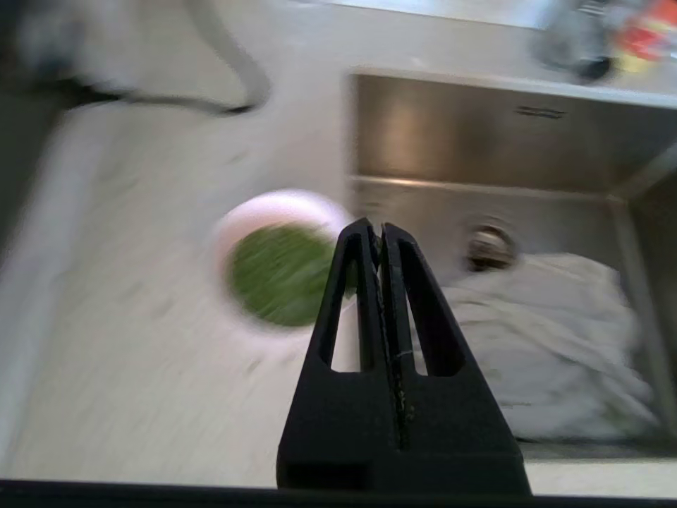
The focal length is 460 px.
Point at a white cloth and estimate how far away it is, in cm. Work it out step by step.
Position in the image: (544, 315)
Edges: (520, 260), (596, 439)
Span in pixels = √((596 − 520)² + (439 − 260)²) = 194 px
Physical span ≈ 24.4 cm
Distance = focal length × physical span ÷ span in pixels = 460 × 24.4 ÷ 194 = 57.9 cm
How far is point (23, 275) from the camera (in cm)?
39.1
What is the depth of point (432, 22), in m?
0.550
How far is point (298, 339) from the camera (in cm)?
40.1
